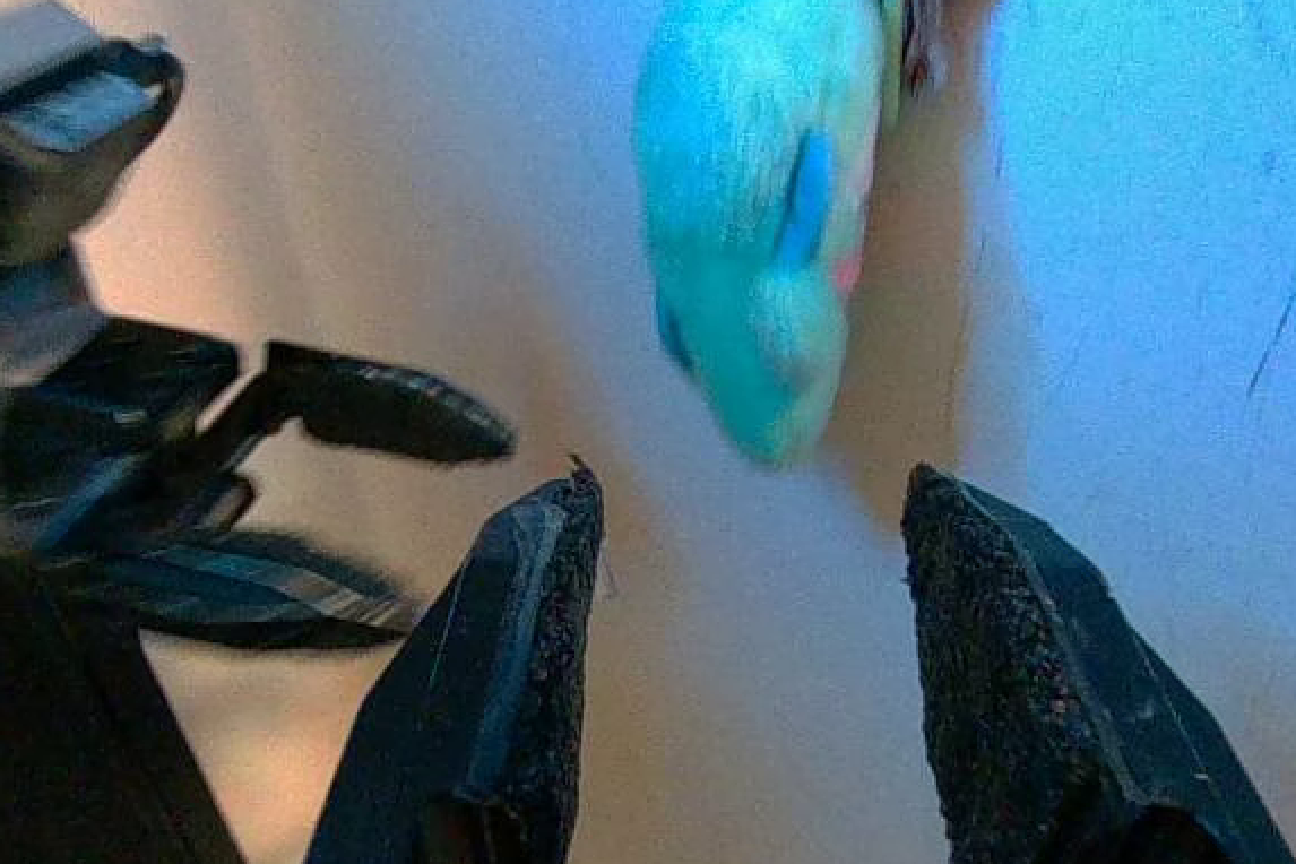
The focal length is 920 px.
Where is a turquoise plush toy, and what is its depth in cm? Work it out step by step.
Position in the image: (783, 55)
Edges: (638, 90), (872, 176)
Size in pixels = sqrt((872 - 638)^2 + (176 - 90)^2) = 249 px
Actual size ≈ 4.5 cm
Distance from the camera = focal length * actual size / size in pixels = 920 * 4.5 / 249 = 16.6 cm
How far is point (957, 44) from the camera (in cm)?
16.7
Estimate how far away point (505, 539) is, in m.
0.093
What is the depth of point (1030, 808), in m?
0.074
